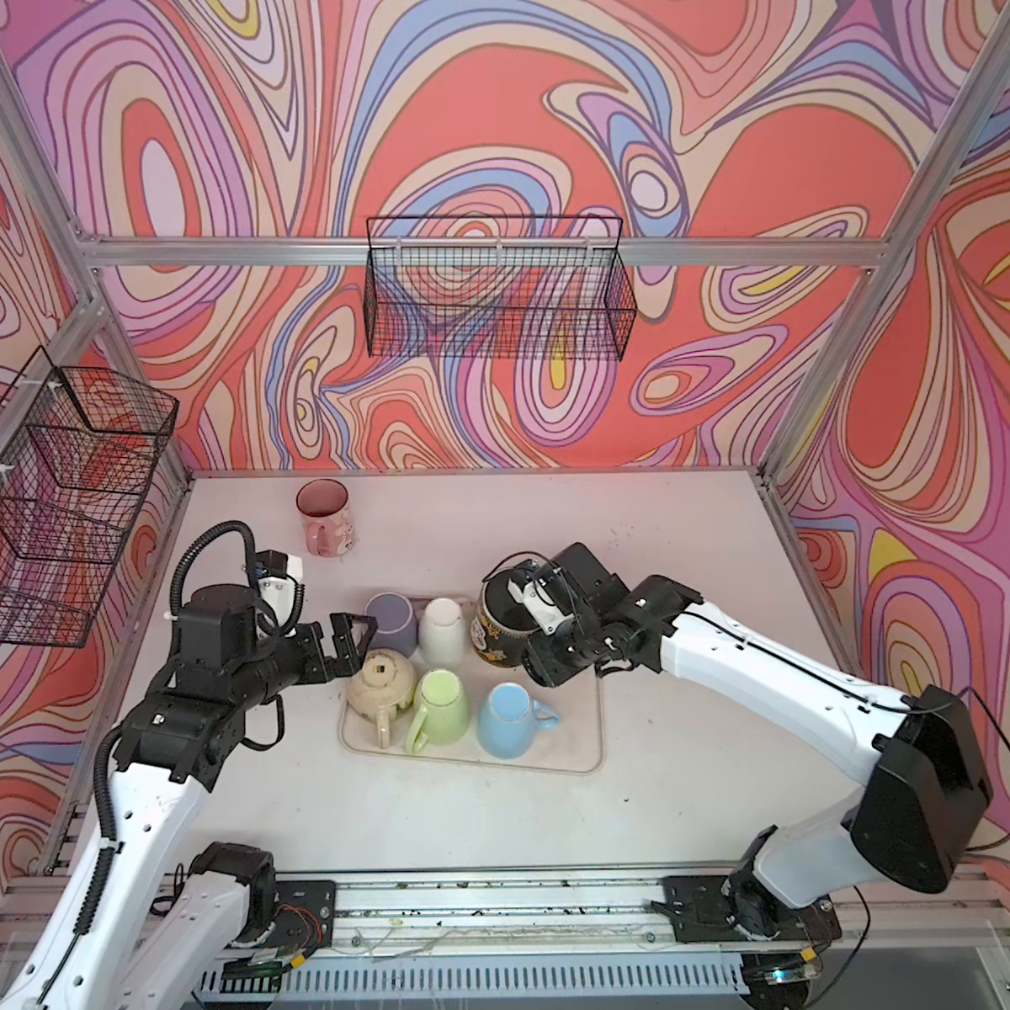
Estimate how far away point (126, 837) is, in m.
0.454
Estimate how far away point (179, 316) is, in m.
1.006
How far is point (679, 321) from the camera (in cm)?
103.4
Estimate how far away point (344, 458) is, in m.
1.247
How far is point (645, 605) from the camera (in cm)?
58.2
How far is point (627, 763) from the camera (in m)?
0.870
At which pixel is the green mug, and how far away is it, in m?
(441, 714), 0.825 m
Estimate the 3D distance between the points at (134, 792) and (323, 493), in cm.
63.4
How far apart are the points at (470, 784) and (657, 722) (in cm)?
29.2
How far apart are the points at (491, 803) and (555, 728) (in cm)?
13.8
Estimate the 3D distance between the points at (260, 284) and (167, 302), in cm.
15.6
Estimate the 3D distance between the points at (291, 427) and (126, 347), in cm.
30.3
